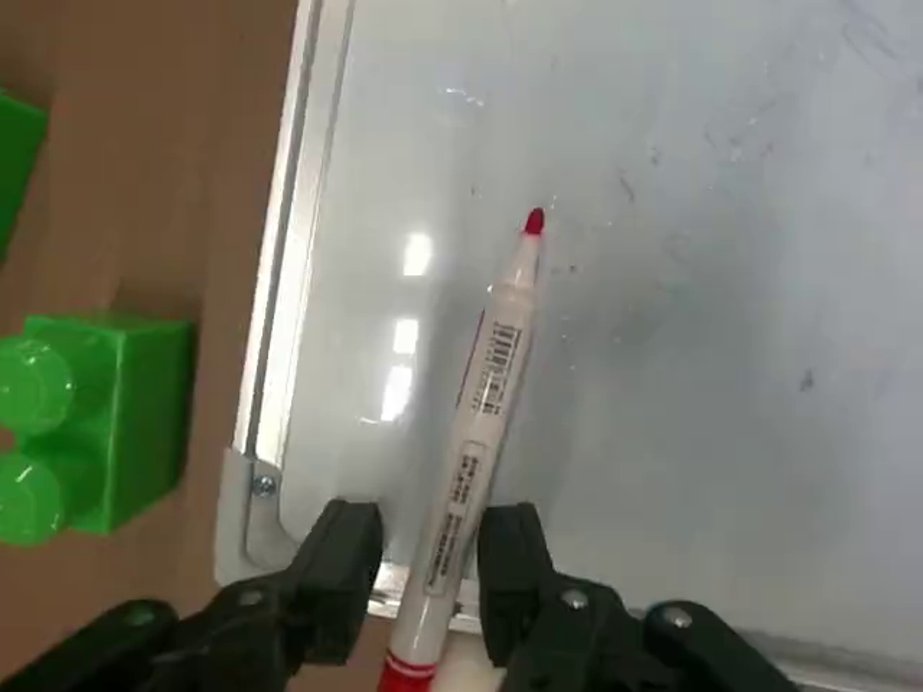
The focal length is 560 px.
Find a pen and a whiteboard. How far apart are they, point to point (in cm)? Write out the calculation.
Pen: at (488, 364), depth ~ 15.6 cm
Whiteboard: at (692, 289), depth ~ 16.1 cm
Gap in the image plane ~ 6.3 cm
Depth gap = 16.1 - 15.6 = 0.5 cm
Distance = sqrt(gap in the image plane**2 + depth gap**2) = sqrt(6.3**2 + 0.5**2) = 6.3 cm
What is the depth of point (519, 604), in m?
0.105
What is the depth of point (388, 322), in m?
0.165
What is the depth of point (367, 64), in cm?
15.8
